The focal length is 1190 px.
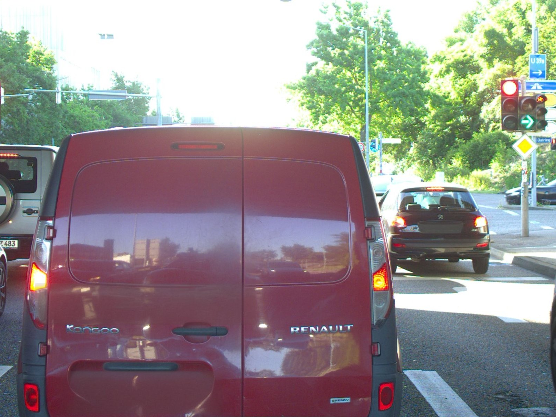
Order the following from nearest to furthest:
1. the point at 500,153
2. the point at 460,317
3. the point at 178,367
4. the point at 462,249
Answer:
the point at 178,367 < the point at 460,317 < the point at 462,249 < the point at 500,153

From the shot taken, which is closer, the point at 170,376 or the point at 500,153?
the point at 170,376

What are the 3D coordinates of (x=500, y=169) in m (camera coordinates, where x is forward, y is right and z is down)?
(77.02, 14.35, -2.54)

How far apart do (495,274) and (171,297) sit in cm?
1376

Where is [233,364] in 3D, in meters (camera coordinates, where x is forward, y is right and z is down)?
(5.05, -0.19, 0.66)

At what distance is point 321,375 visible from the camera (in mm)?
5095

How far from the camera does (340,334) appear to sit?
5114 mm

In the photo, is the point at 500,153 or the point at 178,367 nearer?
the point at 178,367

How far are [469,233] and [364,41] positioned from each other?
5413cm

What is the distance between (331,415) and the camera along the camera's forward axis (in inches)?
200

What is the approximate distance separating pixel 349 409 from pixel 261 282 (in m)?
0.67

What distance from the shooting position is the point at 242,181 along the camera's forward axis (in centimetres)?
512

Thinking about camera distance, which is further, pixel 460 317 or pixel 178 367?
pixel 460 317

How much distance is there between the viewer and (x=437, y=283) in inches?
671

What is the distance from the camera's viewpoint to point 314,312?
510 centimetres

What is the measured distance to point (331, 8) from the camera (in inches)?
2978

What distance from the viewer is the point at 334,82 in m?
72.0

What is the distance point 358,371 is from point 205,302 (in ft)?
2.36

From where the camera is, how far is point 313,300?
16.8 ft

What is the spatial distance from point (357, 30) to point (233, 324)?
6993cm

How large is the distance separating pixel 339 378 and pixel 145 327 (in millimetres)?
855

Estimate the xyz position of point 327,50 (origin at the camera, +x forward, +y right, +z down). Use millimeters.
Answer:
(73840, 3067, -9751)

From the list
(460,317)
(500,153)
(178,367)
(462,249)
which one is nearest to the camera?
(178,367)
